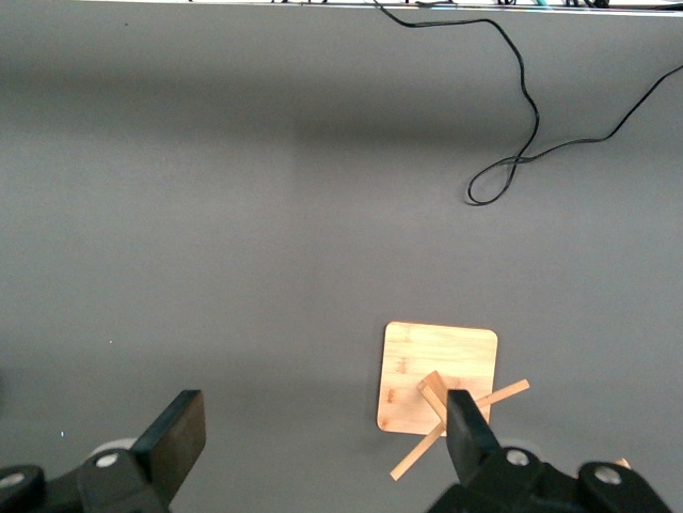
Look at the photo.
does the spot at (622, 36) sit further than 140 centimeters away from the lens no
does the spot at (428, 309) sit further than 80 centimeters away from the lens no
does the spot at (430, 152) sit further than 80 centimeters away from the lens no
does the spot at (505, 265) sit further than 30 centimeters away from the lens yes
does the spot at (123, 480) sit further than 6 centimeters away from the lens yes
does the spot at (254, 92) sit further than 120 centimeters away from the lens no
